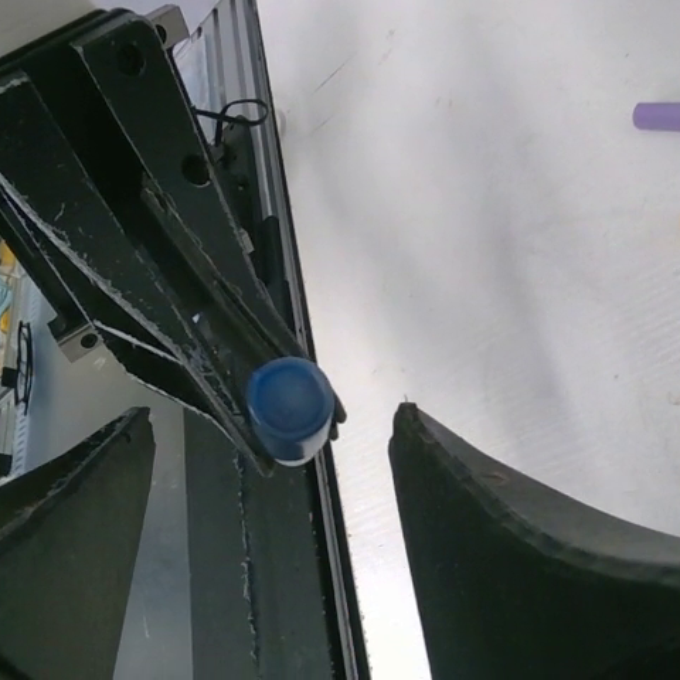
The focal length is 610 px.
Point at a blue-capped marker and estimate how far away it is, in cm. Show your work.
Pixel: (291, 395)
Edges: (269, 362), (315, 454)
Span in pixels = √((315 − 269)² + (454 − 362)²) = 103 px
Real span ≈ 2.5 cm
Distance from the camera = focal length × real span / span in pixels = 610 × 2.5 / 103 = 14.8 cm
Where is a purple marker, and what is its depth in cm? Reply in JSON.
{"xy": [679, 116], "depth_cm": 27.8}
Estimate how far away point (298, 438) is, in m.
0.142
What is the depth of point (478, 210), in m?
0.357
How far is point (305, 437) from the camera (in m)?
0.142
